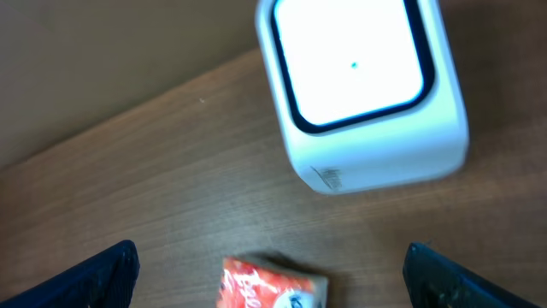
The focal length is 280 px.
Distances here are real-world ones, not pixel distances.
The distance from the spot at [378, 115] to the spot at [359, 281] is 112 millimetres.
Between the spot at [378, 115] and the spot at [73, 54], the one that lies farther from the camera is the spot at [73, 54].
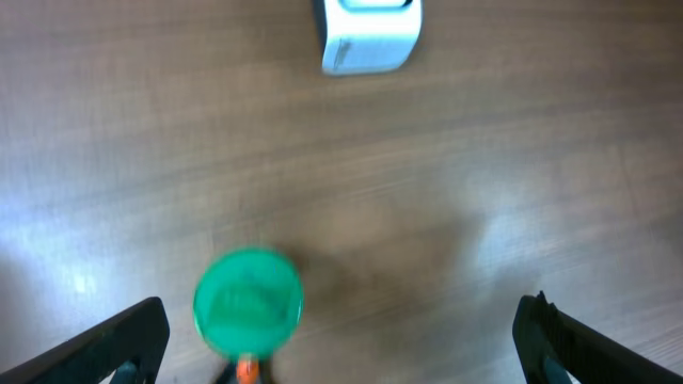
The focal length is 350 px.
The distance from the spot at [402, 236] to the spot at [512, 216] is 131 millimetres.
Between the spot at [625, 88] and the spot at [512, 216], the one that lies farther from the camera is the spot at [625, 88].
